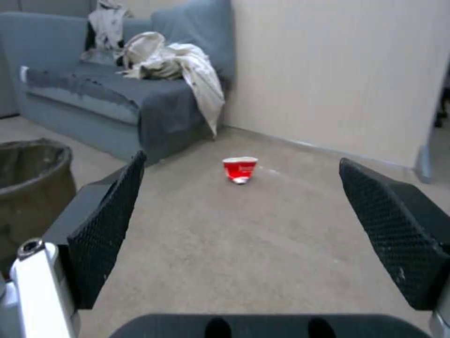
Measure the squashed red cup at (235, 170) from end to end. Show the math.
Actual size ≈ 12.8 cm
Edge pixels: (225, 171), (253, 170)
Size in pixels = √((253 - 225)² + (171 - 170)²) = 28 px
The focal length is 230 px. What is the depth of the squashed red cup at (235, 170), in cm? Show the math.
Distance from the camera = focal length × actual size / size in pixels = 230 × 12.8 / 28 = 105.1 cm
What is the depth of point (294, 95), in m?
1.419
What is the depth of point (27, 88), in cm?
152.9
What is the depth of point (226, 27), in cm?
143.4
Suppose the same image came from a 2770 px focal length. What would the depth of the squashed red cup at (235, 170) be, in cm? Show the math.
Distance from the camera = focal length × actual size / size in pixels = 2770 × 12.8 / 28 = 1266.3 cm
